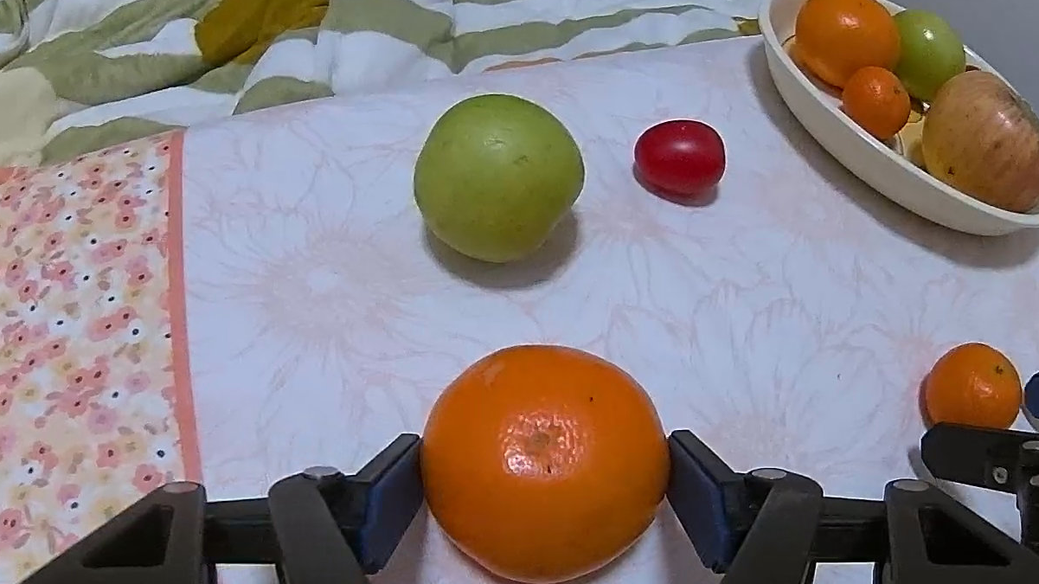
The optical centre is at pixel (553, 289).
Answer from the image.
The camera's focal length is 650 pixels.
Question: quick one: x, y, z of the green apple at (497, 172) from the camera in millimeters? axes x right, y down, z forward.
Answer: (-15, -38, 184)

